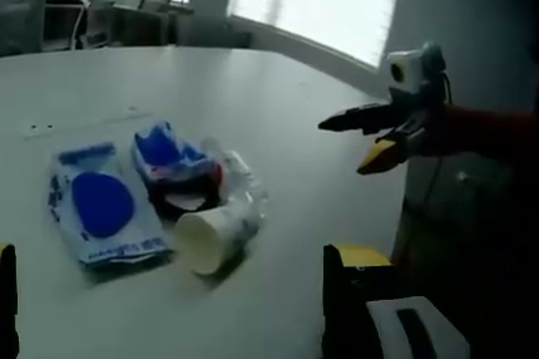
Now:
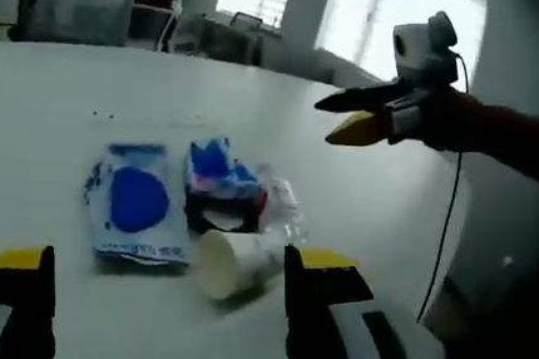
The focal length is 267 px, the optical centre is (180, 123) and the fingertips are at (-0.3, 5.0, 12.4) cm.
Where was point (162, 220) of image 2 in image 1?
[132, 216]
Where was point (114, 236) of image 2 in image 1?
[95, 245]
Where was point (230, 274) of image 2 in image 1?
[213, 249]
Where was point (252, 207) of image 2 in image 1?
[210, 183]
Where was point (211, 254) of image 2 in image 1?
[190, 236]
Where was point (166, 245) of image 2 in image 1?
[145, 238]
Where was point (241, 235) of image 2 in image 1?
[211, 211]
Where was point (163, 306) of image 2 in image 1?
[156, 296]
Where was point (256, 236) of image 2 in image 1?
[224, 208]
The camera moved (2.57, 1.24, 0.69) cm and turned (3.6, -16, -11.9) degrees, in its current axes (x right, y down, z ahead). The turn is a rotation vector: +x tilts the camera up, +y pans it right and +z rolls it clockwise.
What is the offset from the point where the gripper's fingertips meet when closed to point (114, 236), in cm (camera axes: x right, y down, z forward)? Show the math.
Match in image 1: (95, 245)
Lens distortion: too large to triangulate
Depth ≈ 26.9 cm
Right of the camera ≈ -7.3 cm
Down from the camera ≈ 12.4 cm
Offset = (right, down, depth) − fingertips = (-7.3, 12.4, 26.9) − (-0.3, 5.0, 12.4) = (-7.0, 7.4, 14.5) cm
Between the fingers? no
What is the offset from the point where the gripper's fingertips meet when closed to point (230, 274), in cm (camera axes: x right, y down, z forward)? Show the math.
Match in image 1: (213, 249)
Lens distortion: too large to triangulate
Depth ≈ 21.7 cm
Right of the camera ≈ 4.6 cm
Down from the camera ≈ 14.0 cm
Offset = (right, down, depth) − fingertips = (4.6, 14.0, 21.7) − (-0.3, 5.0, 12.4) = (4.9, 9.0, 9.3) cm
Between the fingers? no
